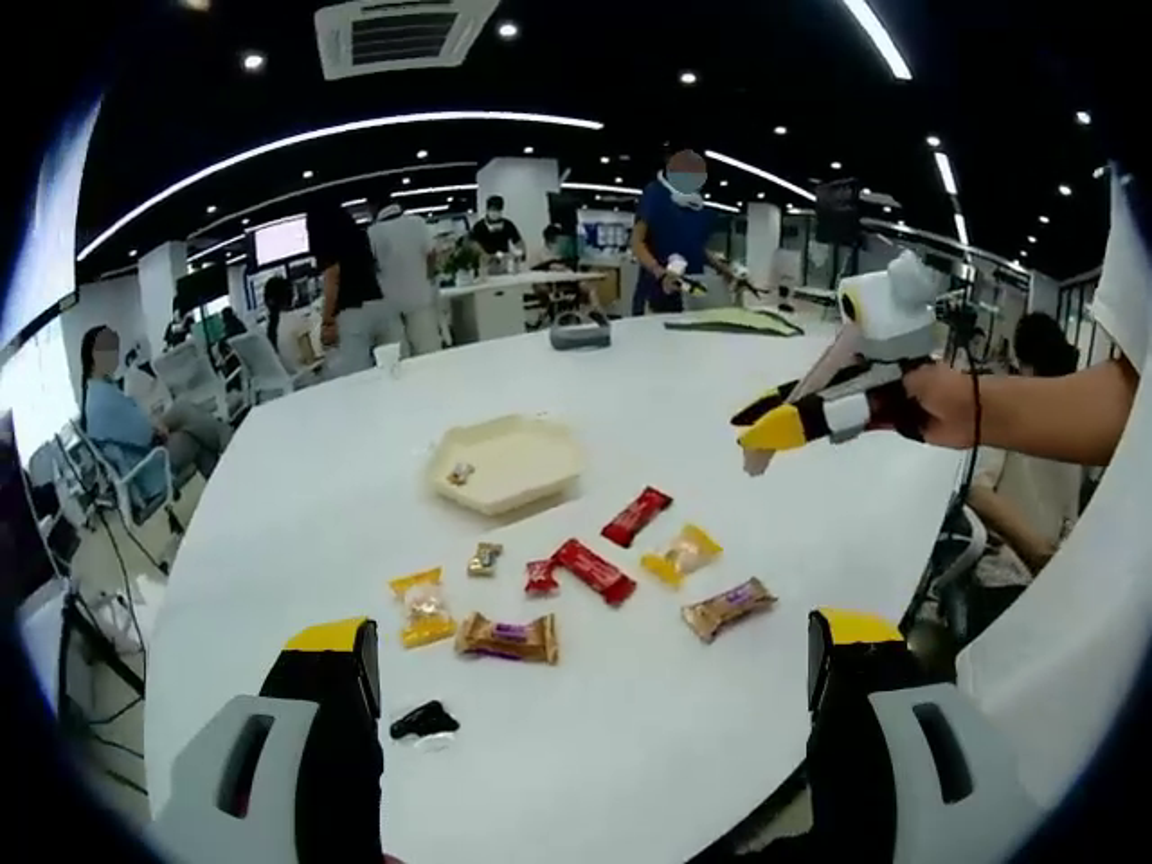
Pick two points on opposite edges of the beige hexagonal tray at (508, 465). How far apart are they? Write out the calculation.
Physical size ≈ 20.3 cm
Opposite edges: (429, 483), (580, 449)
Size in pixels = √((580 − 429)² + (483 − 449)²) = 155 px
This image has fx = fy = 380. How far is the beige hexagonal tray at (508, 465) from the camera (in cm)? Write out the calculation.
Depth = focal length × physical size ÷ size in pixels = 380 × 20.3 ÷ 155 = 49.8 cm
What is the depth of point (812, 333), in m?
1.28
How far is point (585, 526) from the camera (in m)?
0.41
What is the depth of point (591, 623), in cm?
30.1
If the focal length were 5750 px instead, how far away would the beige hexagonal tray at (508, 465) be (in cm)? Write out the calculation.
Depth = focal length × physical size ÷ size in pixels = 5750 × 20.3 ÷ 155 = 753.1 cm
